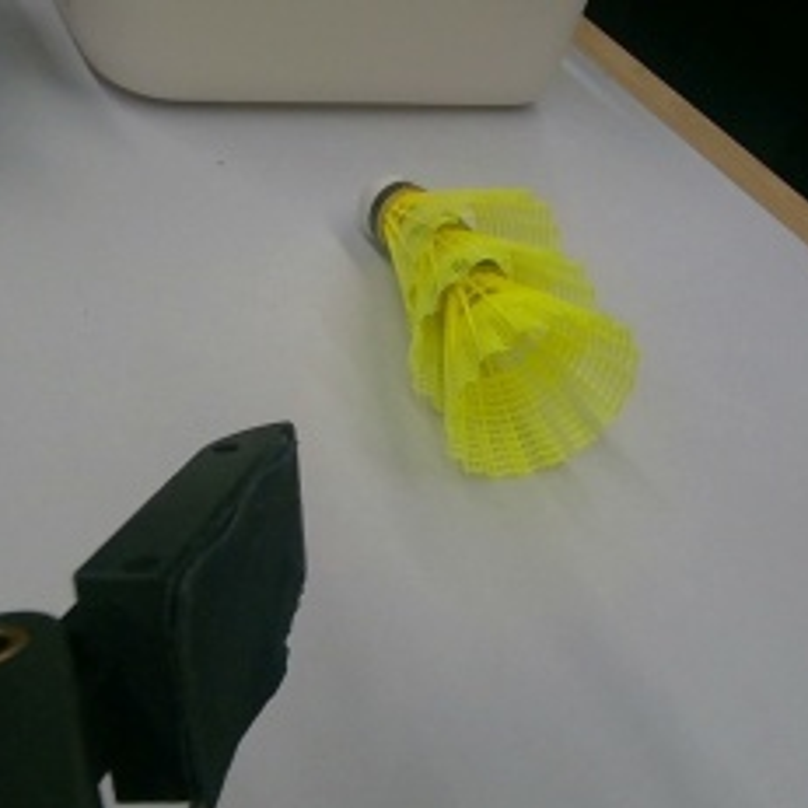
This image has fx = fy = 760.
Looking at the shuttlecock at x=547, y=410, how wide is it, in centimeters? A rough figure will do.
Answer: 6 centimeters
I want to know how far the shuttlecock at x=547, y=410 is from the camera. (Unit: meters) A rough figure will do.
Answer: 0.26 meters
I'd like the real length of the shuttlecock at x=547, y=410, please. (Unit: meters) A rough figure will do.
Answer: 0.10 meters
